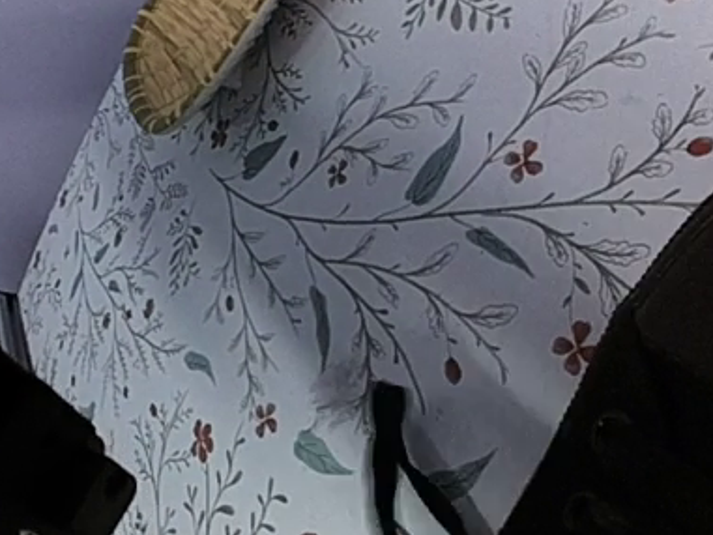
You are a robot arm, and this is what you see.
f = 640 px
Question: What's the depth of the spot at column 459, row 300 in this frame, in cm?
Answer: about 20.0 cm

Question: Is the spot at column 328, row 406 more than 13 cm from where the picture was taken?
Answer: yes

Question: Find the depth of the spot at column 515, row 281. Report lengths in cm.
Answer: about 18.7 cm

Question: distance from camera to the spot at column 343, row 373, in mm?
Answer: about 226 mm

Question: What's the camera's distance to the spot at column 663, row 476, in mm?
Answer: about 99 mm

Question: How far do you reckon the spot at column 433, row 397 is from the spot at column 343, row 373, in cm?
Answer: about 4.2 cm

